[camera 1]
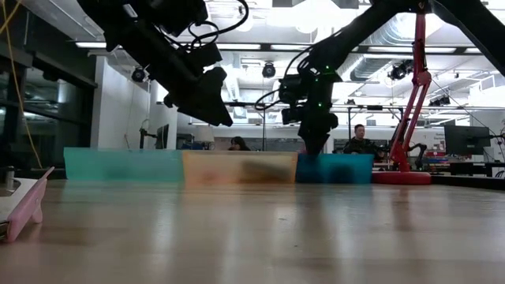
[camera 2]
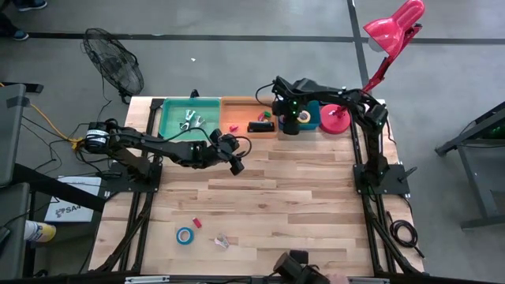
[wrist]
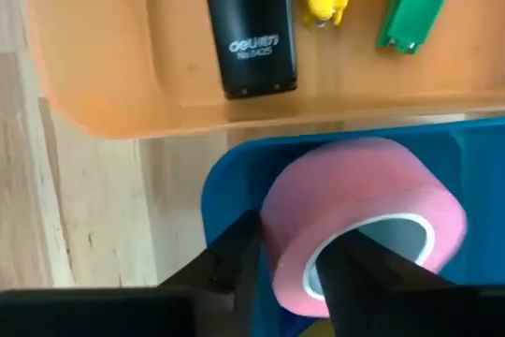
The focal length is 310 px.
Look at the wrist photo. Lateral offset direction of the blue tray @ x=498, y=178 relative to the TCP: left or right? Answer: Right
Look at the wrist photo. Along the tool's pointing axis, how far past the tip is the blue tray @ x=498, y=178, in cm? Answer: 3.6 centimeters
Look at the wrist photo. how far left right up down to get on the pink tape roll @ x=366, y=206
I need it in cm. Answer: Right 1.8 centimeters, up 1.9 centimeters
